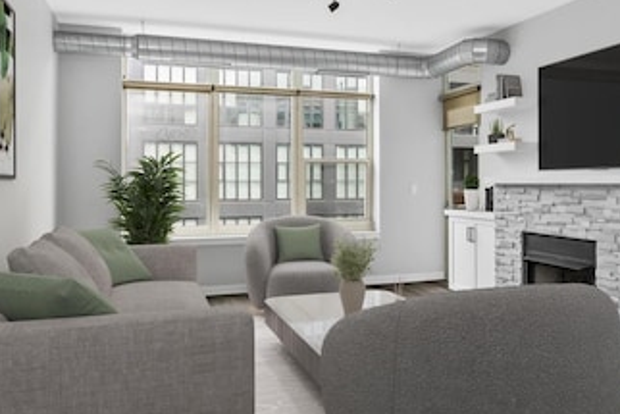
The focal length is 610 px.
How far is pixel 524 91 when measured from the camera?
213 inches

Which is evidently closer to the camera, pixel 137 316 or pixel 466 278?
pixel 137 316

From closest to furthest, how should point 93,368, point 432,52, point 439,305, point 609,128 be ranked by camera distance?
point 439,305, point 93,368, point 609,128, point 432,52

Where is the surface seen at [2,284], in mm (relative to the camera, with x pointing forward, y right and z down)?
(2282, -1076, 269)

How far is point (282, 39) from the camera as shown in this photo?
633cm

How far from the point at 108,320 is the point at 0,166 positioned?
1976mm

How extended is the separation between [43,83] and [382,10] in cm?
290

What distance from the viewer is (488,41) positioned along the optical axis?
5.60 m

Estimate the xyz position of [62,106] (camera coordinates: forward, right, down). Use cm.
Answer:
(618, -239, -99)

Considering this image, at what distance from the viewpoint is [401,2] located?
4.94m

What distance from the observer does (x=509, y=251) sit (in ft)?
16.2

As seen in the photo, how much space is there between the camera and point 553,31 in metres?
5.05

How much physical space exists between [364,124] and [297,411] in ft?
15.0

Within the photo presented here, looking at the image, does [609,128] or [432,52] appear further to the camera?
[432,52]

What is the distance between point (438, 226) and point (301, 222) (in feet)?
6.96

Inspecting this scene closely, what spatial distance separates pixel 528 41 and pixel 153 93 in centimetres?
390

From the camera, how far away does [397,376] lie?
174cm

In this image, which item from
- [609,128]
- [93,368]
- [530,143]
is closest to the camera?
[93,368]

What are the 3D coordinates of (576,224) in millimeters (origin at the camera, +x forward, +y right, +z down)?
(4119, 1886, 122)

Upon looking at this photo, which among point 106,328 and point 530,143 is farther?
point 530,143

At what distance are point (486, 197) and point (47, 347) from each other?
4.64 m

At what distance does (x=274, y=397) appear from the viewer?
337 cm

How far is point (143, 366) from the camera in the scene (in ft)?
7.02
